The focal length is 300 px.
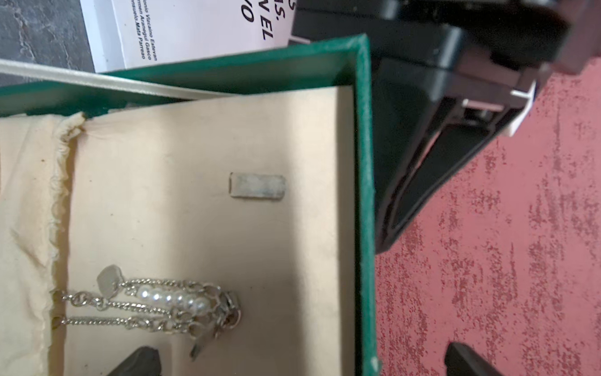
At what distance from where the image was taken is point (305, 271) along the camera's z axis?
10.0cm

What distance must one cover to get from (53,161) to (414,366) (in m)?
0.466

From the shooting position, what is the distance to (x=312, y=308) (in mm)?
98

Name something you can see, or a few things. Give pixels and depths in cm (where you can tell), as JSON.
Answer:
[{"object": "jewelry box", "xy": [363, 160], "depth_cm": 8.2}, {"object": "pearl-set jewelry chain", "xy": [153, 305]}]

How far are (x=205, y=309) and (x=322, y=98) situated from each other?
0.078 m

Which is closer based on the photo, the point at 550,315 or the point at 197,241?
the point at 197,241

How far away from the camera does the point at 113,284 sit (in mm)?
117

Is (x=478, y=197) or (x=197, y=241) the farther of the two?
(x=478, y=197)

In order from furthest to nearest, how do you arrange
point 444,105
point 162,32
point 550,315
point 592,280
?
point 550,315
point 592,280
point 162,32
point 444,105

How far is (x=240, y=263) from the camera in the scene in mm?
106

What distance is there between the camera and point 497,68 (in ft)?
0.289

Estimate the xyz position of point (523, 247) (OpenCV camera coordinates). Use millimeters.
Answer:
(249, 62, 338)

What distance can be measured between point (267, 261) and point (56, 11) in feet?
0.701

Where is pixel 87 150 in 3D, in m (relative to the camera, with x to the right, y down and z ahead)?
(-0.089, -0.014, 0.124)

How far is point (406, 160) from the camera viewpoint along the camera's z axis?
0.305 feet

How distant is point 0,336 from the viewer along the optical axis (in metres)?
0.115

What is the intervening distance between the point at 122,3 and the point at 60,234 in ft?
0.455

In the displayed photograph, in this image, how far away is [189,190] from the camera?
0.368 feet
